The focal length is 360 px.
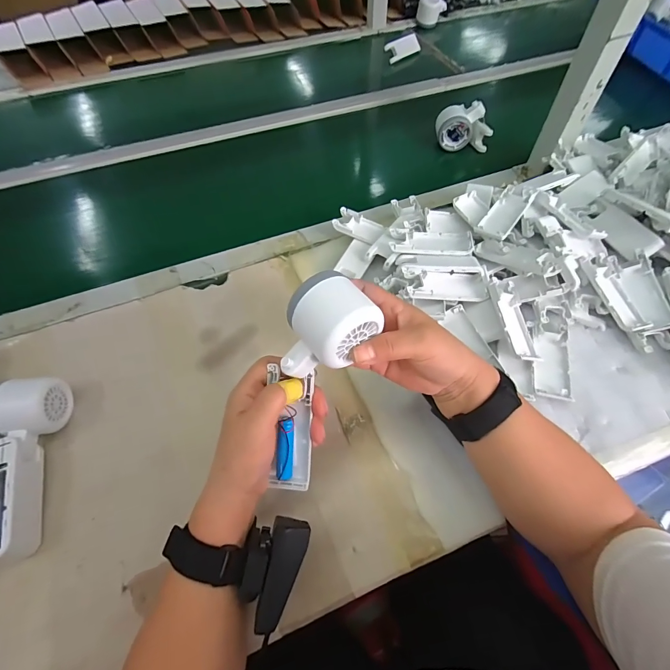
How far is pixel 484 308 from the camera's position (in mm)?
431

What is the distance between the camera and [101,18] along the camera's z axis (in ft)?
2.698

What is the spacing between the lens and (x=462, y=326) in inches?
16.93

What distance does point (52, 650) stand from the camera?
0.947ft

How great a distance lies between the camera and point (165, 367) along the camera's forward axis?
1.409 feet

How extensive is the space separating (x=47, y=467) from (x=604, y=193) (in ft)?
2.391

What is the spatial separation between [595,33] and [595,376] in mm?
420

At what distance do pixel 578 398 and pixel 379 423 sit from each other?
212 millimetres

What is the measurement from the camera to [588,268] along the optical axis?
0.438m

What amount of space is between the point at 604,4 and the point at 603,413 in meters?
0.473

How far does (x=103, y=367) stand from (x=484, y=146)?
68.5 cm

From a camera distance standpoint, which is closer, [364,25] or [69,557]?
[69,557]

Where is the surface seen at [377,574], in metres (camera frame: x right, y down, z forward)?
(0.037, 0.213, 0.321)

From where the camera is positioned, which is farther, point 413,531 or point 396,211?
point 396,211

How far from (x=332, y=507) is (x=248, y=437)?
0.134 metres

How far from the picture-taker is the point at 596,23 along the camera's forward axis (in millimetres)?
438

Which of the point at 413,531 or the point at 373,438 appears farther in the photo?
the point at 373,438

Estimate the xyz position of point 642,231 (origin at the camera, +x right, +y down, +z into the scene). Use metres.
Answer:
(0.385, -0.130, 0.453)

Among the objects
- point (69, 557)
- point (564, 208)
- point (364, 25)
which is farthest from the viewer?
point (364, 25)

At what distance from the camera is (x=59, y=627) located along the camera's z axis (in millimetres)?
296

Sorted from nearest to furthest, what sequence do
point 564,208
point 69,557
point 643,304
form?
point 69,557 → point 643,304 → point 564,208

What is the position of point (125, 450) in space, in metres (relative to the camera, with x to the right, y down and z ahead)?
(-0.220, 0.121, 0.379)

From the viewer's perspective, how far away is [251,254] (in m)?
0.515
